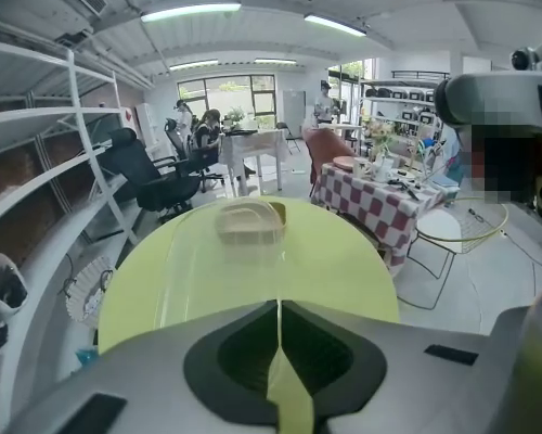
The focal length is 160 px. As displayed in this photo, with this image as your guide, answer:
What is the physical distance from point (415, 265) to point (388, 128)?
3.946 feet

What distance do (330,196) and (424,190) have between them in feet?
1.879

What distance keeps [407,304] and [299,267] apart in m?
1.225

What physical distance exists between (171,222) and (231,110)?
1.949 metres

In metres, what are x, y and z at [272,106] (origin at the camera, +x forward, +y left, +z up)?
(5.429, -0.043, 4.060)

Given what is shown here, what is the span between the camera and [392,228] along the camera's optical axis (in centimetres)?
67.4

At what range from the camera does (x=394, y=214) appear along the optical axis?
2.141 ft

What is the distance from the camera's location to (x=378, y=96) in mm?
3094

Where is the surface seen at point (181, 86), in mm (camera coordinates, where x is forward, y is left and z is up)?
(4270, 2972, 4364)

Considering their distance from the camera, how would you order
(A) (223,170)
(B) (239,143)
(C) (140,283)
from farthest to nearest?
(A) (223,170) → (B) (239,143) → (C) (140,283)

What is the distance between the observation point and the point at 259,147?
1900mm

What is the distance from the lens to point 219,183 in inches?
111.71

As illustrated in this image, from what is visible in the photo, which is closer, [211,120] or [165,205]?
[165,205]

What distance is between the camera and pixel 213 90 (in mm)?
4654

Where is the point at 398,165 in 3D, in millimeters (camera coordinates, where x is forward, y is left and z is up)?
(937, -875, 365)

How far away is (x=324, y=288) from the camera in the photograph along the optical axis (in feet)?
0.890

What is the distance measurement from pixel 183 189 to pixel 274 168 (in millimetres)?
2220

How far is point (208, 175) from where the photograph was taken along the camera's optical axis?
2.791m

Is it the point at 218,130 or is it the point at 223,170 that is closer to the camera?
the point at 218,130

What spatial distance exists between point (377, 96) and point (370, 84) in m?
0.666

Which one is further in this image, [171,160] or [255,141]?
[171,160]

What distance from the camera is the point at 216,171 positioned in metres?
3.134

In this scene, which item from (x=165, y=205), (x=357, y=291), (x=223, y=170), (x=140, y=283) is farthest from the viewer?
(x=223, y=170)
